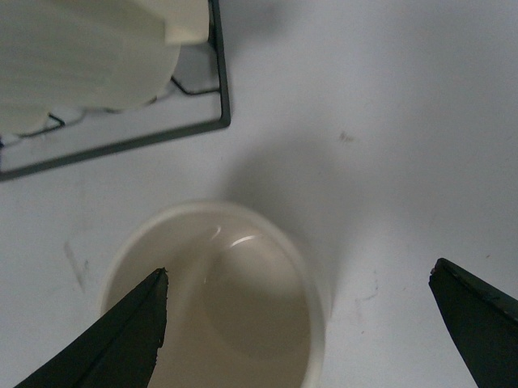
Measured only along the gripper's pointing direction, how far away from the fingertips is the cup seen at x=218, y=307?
Approximately 7 cm.

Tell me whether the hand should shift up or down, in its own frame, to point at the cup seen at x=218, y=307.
Down.

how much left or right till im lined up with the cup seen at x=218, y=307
Left 3 cm.

